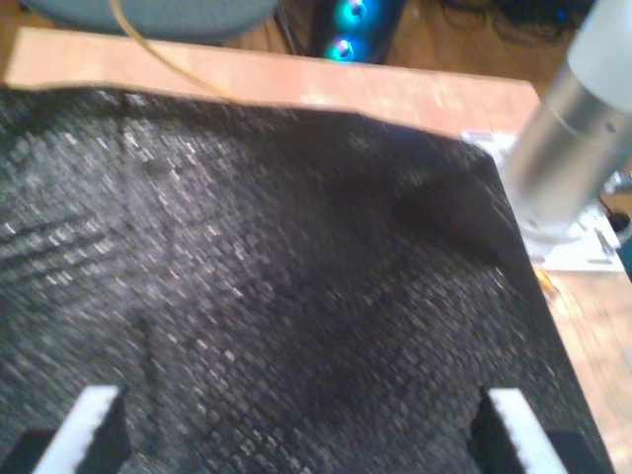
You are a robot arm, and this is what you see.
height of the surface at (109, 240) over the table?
3.1 in
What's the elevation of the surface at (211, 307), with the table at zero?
3.1 in
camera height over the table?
16.9 in
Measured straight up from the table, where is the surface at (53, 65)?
0.0 in
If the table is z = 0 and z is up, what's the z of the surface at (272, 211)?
3.3 in
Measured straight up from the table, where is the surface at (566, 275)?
0.0 in
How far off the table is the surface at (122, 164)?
3.3 in
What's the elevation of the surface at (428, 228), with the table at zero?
3.2 in
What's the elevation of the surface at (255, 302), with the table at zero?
3.1 in
